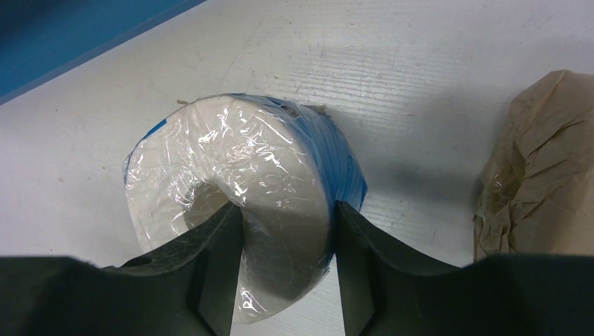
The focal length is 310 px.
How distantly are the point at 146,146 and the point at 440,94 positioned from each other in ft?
0.576

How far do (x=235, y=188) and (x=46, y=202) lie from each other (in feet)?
1.138

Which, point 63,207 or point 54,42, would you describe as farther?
point 63,207

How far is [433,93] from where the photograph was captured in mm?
193

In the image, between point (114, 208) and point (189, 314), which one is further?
point (114, 208)

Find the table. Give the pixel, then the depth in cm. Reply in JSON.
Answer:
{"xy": [420, 56], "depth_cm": 19.2}

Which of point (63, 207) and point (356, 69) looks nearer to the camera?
point (356, 69)

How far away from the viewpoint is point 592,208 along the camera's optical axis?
0.310ft

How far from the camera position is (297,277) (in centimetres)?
12.8

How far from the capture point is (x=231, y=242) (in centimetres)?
11.2

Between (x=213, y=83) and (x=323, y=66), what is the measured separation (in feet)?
0.307

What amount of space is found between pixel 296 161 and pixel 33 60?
13.14 inches

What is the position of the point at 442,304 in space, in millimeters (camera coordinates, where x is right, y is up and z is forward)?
(23, -22, 47)

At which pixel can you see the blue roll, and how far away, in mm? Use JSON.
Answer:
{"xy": [231, 161], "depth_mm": 133}

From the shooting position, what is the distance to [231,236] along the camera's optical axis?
112mm

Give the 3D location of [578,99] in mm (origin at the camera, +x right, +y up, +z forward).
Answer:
(103, 25, 109)

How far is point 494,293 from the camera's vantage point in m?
0.036

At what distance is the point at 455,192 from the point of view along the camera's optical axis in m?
0.198

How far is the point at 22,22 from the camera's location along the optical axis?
0.297 metres
